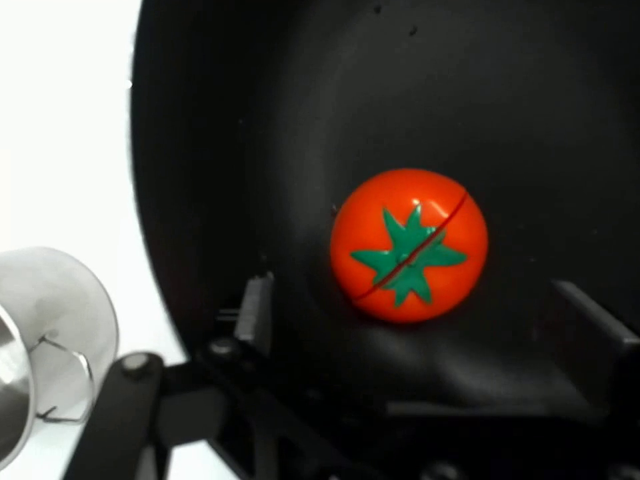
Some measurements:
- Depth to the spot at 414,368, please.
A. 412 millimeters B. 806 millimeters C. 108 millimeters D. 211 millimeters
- D
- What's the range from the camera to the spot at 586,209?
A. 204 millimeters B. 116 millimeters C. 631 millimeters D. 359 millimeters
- A
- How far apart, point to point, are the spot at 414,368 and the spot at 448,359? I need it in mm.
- 17 millimeters
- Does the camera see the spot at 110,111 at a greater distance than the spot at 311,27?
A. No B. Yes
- B
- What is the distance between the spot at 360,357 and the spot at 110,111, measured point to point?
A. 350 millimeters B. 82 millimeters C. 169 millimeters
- C
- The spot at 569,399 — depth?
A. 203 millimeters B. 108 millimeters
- A
